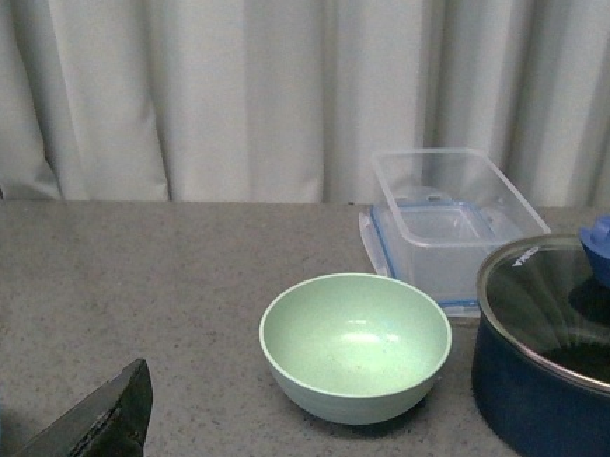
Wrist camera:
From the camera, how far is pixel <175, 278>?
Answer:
22.3in.
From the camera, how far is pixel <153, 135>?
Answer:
26.9in.
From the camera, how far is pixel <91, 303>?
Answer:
21.0in.
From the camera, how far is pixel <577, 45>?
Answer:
23.9in.
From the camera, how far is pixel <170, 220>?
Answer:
26.6in.
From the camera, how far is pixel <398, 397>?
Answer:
13.7in.
